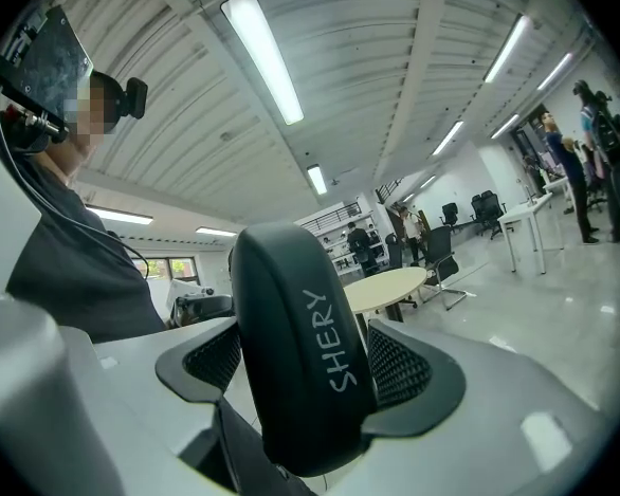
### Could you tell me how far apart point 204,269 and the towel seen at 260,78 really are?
I don't see any towel in this image.

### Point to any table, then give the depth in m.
385,285, 1.35 metres

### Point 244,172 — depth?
2.29 metres

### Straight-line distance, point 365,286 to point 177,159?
2.63 metres

